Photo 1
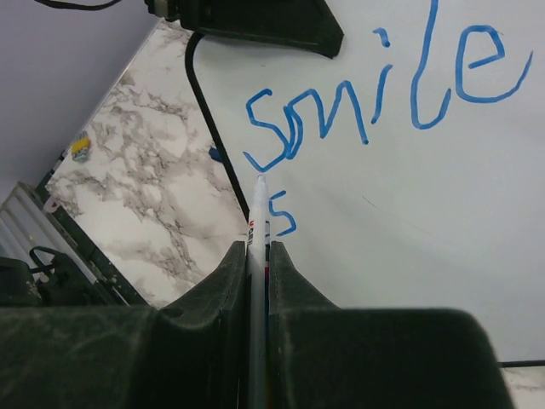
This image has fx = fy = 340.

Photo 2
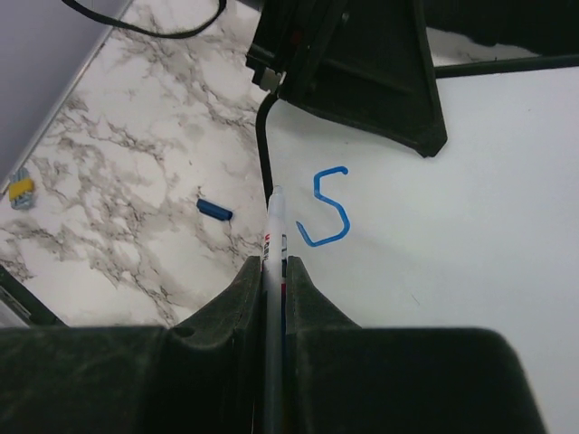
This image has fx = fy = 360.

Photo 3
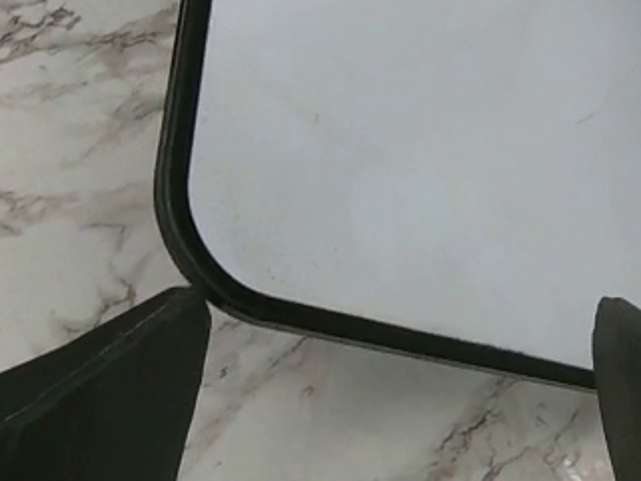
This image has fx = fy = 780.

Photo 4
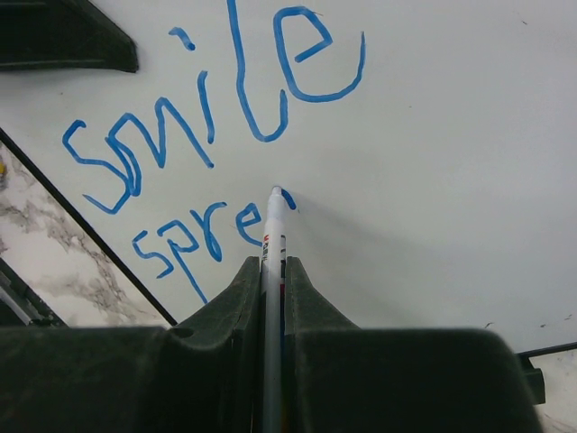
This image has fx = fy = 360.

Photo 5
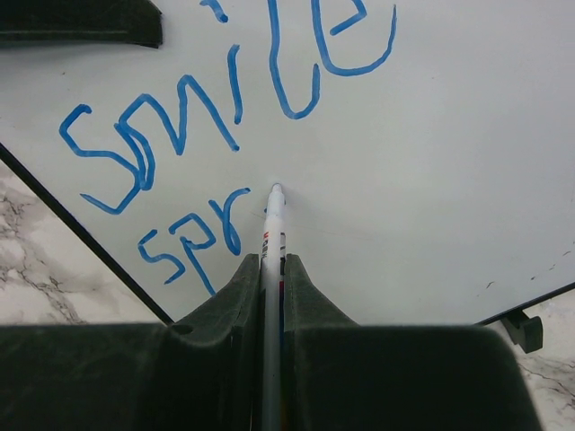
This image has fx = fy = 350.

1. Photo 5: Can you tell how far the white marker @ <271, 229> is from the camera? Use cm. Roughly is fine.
Somewhere near 15 cm.
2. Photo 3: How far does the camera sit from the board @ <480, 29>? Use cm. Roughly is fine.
Around 25 cm.
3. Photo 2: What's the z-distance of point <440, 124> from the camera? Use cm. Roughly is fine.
Roughly 17 cm.
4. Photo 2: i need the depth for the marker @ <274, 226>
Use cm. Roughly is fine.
Maybe 15 cm.
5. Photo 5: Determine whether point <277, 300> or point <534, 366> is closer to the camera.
Going with point <277, 300>.
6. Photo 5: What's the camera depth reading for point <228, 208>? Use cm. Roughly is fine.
Approximately 19 cm.
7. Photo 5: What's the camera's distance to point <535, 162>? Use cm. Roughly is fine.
Its depth is about 20 cm.
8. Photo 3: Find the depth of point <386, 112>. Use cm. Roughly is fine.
22 cm or so.
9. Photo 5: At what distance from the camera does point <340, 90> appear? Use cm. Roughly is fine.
Roughly 17 cm.
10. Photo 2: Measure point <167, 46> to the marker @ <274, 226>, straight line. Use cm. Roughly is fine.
I get 41 cm.
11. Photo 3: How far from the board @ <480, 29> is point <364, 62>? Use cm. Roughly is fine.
About 5 cm, straight-line.
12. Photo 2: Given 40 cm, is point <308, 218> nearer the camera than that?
Yes
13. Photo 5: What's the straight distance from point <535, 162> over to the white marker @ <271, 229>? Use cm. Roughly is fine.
approx 16 cm
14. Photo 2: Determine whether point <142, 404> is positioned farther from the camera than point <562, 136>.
No
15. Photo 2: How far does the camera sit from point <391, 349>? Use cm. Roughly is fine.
Looks like 3 cm.
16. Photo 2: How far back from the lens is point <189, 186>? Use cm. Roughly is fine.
The camera is 41 cm from point <189, 186>.
